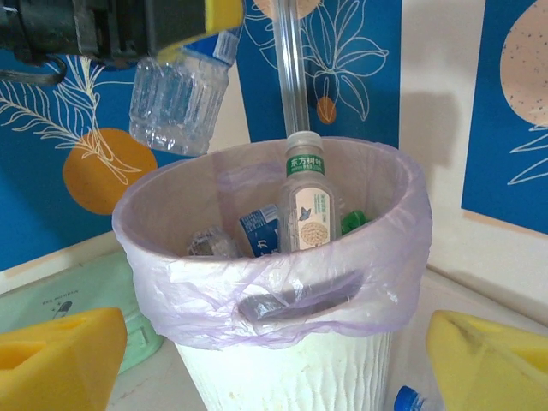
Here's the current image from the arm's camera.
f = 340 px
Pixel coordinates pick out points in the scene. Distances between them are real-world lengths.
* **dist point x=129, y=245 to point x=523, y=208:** 20.0 inches
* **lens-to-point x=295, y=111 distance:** 30.4 inches
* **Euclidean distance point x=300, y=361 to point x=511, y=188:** 16.0 inches
